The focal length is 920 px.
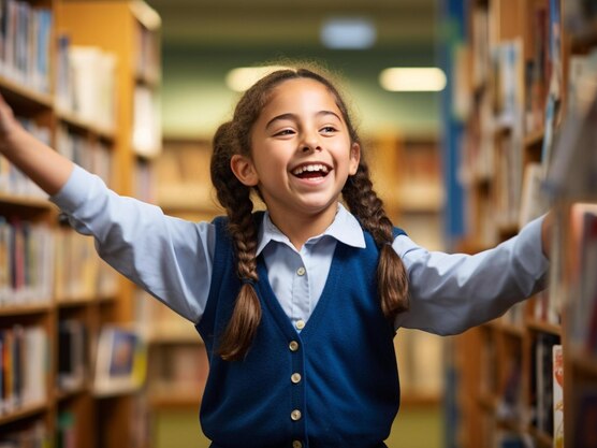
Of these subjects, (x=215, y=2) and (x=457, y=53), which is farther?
(x=215, y=2)

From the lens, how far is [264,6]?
717 cm

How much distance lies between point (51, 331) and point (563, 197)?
2857mm

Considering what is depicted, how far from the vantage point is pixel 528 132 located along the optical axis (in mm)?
2977

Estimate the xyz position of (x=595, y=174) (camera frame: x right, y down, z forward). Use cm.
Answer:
(39, -7, 122)

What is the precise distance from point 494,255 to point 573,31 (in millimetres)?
481

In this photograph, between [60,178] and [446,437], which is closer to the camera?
[60,178]

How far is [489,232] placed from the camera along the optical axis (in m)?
4.22

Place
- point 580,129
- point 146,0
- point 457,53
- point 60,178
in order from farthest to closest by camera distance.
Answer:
point 146,0, point 457,53, point 60,178, point 580,129

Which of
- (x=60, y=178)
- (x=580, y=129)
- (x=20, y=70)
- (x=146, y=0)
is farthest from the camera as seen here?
(x=146, y=0)

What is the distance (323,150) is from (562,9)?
0.76 metres

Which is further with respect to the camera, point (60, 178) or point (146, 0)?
point (146, 0)

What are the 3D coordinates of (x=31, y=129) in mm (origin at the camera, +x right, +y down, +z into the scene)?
(-1047, -371, 3618)

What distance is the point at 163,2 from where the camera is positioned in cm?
704

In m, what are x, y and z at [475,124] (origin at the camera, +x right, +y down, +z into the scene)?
(0.88, -0.50, 4.59)

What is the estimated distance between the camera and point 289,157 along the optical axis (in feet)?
5.84

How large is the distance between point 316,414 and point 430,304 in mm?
303

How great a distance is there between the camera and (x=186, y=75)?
26.5ft

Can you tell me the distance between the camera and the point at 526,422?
116 inches

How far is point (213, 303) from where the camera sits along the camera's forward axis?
181 cm

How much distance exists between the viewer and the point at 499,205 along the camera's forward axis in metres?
3.70

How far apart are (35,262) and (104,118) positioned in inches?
56.7

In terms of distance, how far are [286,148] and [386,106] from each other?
646 cm
